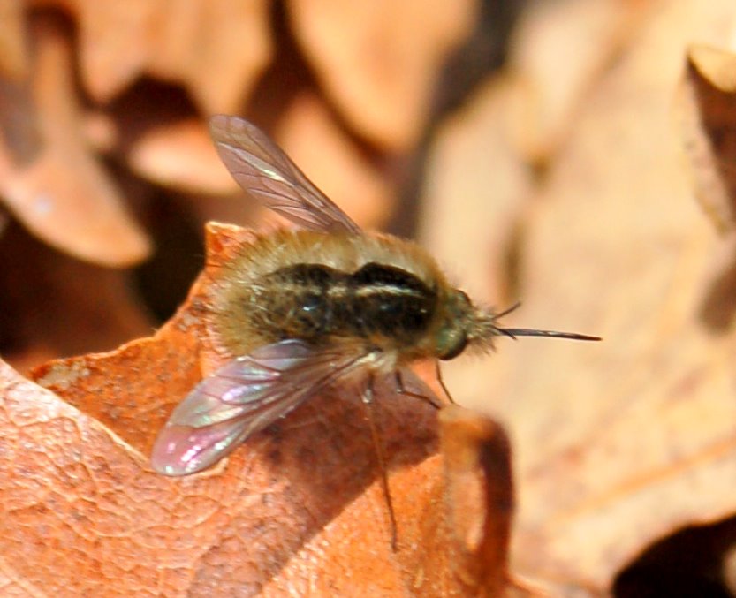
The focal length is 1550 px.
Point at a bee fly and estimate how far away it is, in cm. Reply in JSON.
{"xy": [314, 314], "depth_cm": 6.5}
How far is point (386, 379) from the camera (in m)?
0.06
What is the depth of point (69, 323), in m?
0.09
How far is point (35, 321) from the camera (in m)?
0.09
